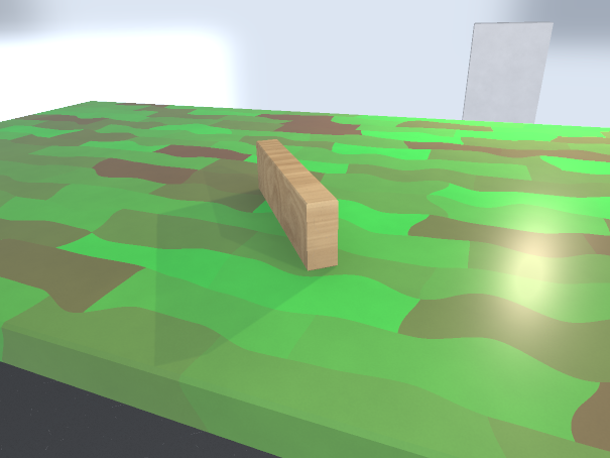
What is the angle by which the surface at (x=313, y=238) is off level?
90°
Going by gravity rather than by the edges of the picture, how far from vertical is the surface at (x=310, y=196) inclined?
89°
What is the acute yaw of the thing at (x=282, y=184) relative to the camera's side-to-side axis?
72°
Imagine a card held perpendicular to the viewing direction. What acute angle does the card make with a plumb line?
27°
